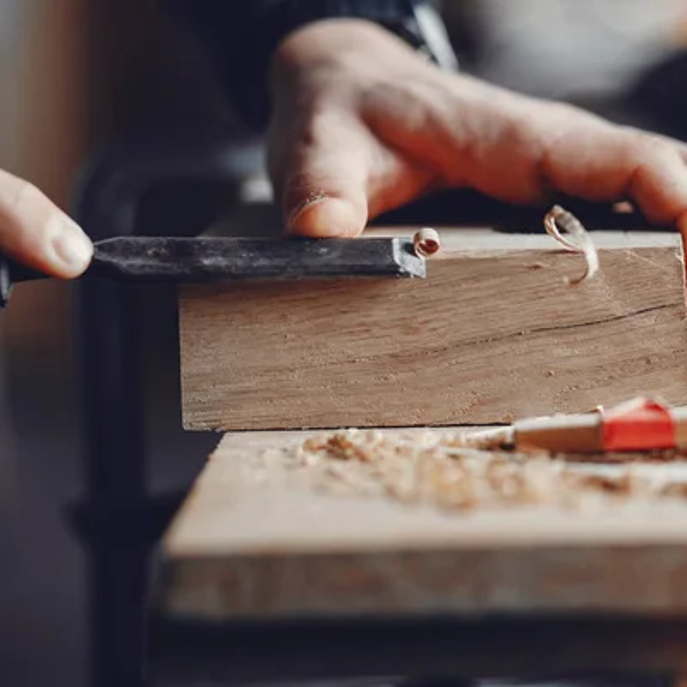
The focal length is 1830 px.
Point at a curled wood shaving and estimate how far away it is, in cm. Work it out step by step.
Location: (579, 246)
Opposite edges: (553, 206), (593, 275)
Size in the image = sqrt((593 - 553)^2 + (275 - 206)^2) = 80 px
Actual size ≈ 2.1 cm
Distance from the camera = focal length * actual size / size in the image = 1830 * 2.1 / 80 = 48.0 cm
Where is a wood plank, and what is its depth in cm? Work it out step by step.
Location: (442, 339)
Opposite edges: (181, 366), (686, 311)
Size in the image = sqrt((686 - 181)^2 + (366 - 311)^2) = 508 px
Actual size ≈ 13.6 cm
Distance from the camera = focal length * actual size / size in the image = 1830 * 13.6 / 508 = 49.0 cm
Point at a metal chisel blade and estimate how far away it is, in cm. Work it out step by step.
Location: (249, 258)
Opposite edges: (16, 279), (421, 258)
Size in the image = sqrt((421 - 16)^2 + (279 - 258)^2) = 406 px
Actual size ≈ 10.6 cm
Distance from the camera = focal length * actual size / size in the image = 1830 * 10.6 / 406 = 47.8 cm
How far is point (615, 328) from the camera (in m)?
0.492
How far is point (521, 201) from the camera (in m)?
0.568
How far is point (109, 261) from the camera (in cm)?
47.1
